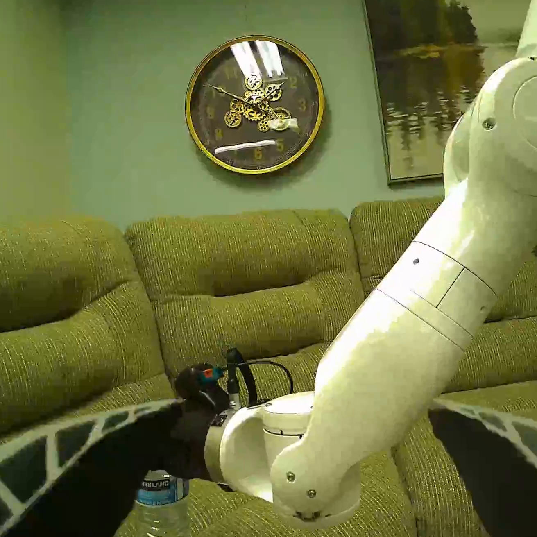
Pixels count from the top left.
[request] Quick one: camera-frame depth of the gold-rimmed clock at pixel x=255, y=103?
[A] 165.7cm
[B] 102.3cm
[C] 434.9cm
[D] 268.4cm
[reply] A
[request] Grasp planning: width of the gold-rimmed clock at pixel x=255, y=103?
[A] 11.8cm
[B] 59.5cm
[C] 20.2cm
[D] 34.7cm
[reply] B
